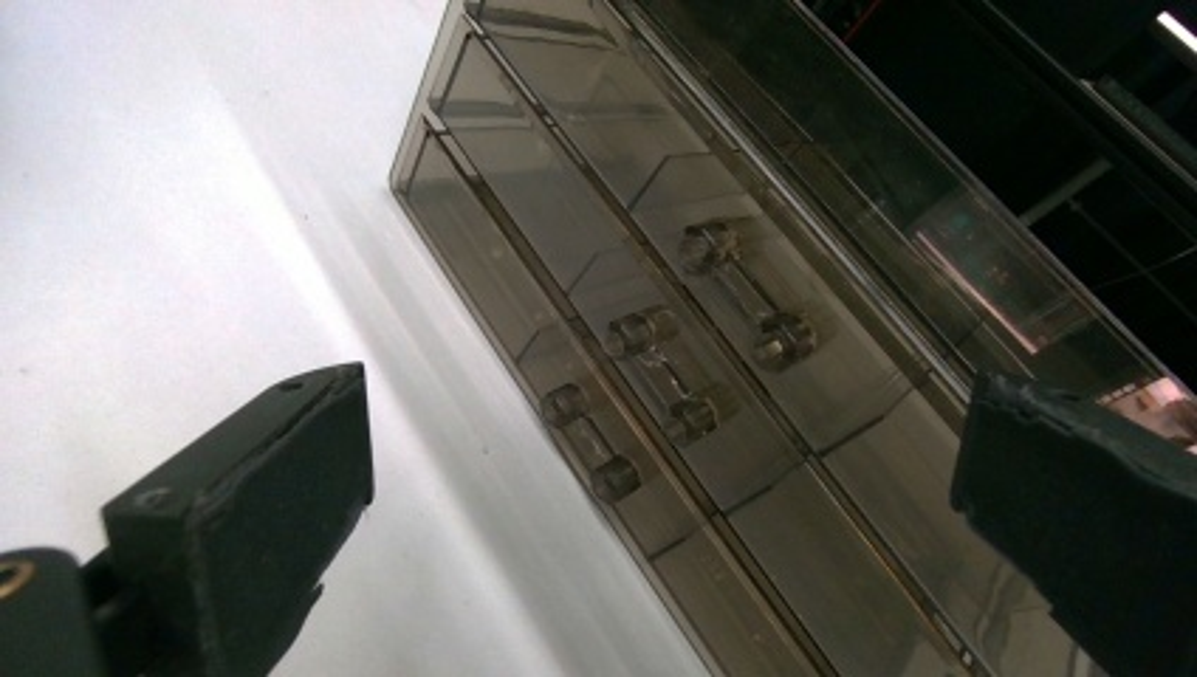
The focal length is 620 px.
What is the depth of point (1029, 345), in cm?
20.7
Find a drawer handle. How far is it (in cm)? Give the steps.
Position in the image: (786, 339)
Edges: (694, 226), (794, 358)
Apparent span = √((794 − 694)² + (358 − 226)²) = 166 px
True span ≈ 3.4 cm
Distance = focal length × true span / apparent span = 620 × 3.4 / 166 = 12.7 cm
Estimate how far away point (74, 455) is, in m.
0.128
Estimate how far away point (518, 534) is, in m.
0.166
